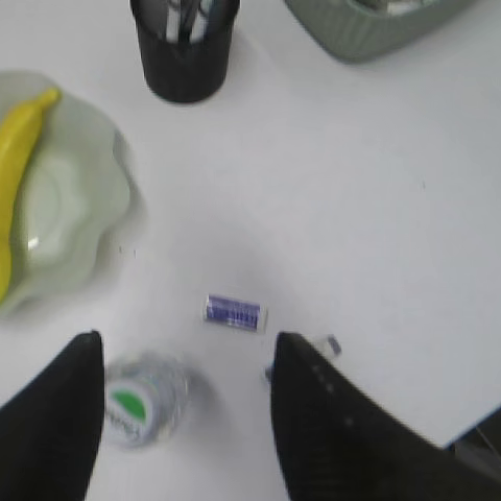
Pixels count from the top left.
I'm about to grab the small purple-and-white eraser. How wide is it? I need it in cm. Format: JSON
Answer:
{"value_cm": 2.3}
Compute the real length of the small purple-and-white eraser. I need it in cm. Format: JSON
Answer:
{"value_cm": 5.3}
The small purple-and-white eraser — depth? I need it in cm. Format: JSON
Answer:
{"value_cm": 42.5}
